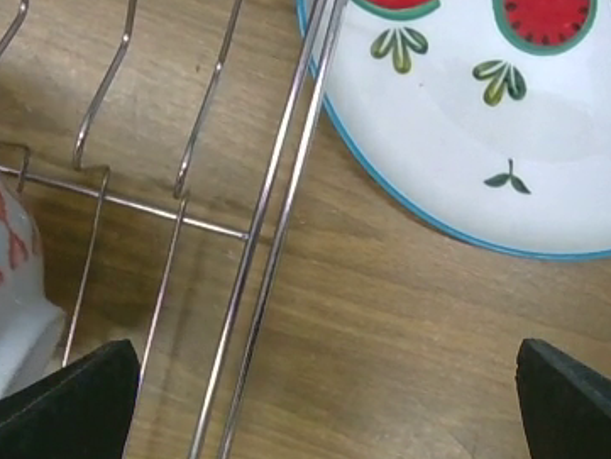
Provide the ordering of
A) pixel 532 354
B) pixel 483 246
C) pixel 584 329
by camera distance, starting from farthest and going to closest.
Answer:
pixel 584 329 → pixel 483 246 → pixel 532 354

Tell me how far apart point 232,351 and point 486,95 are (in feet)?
0.485

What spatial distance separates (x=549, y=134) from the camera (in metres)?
0.263

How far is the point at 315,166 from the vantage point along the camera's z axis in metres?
0.275

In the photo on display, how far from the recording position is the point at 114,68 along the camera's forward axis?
27.6cm

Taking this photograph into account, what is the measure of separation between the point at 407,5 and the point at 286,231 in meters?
0.101

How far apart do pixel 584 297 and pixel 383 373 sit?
92 millimetres

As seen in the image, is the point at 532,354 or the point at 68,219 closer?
the point at 532,354

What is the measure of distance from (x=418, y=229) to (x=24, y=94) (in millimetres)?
169

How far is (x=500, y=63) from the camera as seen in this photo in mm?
263

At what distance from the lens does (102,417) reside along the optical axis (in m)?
0.130

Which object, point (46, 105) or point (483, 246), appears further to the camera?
point (46, 105)

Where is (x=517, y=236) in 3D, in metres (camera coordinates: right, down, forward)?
(0.084, 0.003, 0.258)

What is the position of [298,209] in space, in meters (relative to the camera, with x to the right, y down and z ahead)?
(-0.002, -0.008, 0.277)

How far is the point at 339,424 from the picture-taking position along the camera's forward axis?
28.1 cm

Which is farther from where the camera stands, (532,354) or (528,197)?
(528,197)

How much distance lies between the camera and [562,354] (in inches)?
5.01

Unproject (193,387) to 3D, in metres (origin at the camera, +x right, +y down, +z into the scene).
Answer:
(-0.047, 0.067, 0.283)

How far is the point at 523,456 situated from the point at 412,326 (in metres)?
0.076

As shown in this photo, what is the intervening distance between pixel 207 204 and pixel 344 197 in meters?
0.056

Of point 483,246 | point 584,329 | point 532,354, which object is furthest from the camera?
point 584,329

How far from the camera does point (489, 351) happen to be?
27.6 cm

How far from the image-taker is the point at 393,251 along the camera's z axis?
276 millimetres
